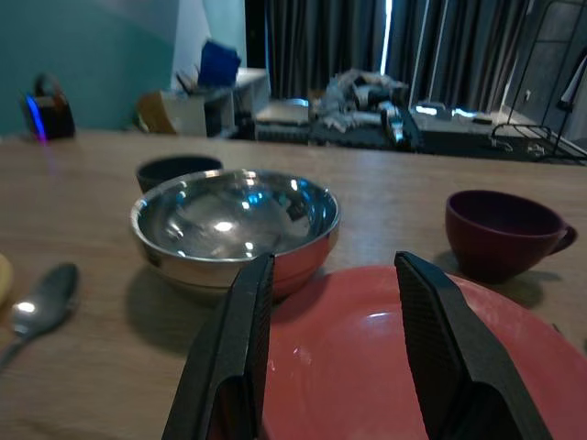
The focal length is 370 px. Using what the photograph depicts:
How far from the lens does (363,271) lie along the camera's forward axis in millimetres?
299

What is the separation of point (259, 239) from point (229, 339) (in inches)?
9.80

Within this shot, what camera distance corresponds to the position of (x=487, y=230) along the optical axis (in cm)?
28.7

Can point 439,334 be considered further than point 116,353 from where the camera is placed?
No

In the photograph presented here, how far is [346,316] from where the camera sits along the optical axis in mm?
262

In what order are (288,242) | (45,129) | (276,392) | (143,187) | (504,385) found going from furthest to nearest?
(45,129) > (143,187) > (288,242) > (276,392) > (504,385)

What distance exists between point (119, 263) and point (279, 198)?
0.156 meters

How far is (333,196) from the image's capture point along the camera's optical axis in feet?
1.008

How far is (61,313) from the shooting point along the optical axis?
0.281 m

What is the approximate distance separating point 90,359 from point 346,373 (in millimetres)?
163

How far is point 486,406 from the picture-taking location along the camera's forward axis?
64mm

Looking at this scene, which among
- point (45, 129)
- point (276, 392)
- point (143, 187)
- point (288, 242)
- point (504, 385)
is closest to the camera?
point (504, 385)

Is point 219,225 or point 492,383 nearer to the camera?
point 492,383

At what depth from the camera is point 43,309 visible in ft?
0.917

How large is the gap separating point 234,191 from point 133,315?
0.133 m

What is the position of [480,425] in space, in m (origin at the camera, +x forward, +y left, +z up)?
(0.065, -0.033, -0.038)

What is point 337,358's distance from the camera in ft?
0.763

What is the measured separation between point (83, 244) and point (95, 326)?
0.132 metres

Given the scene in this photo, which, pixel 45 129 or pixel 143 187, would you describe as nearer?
pixel 143 187

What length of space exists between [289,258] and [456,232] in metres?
0.158

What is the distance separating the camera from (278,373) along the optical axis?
8.58 inches

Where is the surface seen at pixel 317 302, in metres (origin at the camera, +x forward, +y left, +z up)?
(0.269, -0.020, -0.065)

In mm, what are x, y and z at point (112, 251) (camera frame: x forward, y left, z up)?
(359, 169, -39)
